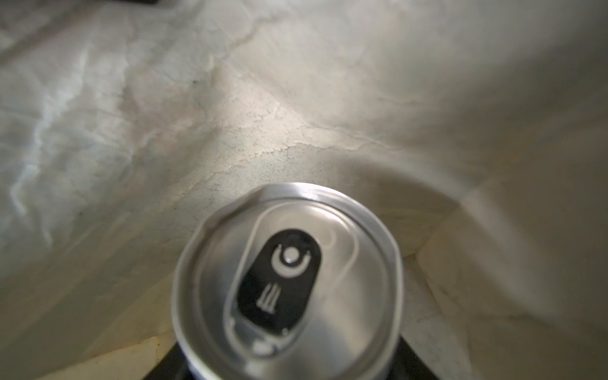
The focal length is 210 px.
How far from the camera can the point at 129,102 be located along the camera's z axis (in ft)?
0.242

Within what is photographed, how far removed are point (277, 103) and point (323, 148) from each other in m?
0.030

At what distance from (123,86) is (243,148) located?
1.97 inches

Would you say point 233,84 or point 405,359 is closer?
point 405,359

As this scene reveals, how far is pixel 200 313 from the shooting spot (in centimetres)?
7.7

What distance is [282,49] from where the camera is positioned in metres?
0.074

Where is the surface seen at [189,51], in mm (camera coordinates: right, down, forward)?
(-36, -44, 74)

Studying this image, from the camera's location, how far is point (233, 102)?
0.092 meters

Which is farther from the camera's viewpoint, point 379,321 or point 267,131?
point 267,131

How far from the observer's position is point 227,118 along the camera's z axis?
3.82 inches

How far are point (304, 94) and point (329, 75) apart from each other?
0.013m

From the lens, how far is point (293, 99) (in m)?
0.092

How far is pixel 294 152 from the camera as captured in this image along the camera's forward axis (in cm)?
11.0

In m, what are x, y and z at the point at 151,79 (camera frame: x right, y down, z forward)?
(-0.049, -0.034, 0.074)

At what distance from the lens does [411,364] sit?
60 mm

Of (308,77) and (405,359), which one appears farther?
(308,77)

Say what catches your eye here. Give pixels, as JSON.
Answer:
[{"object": "drink can", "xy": [286, 282]}]
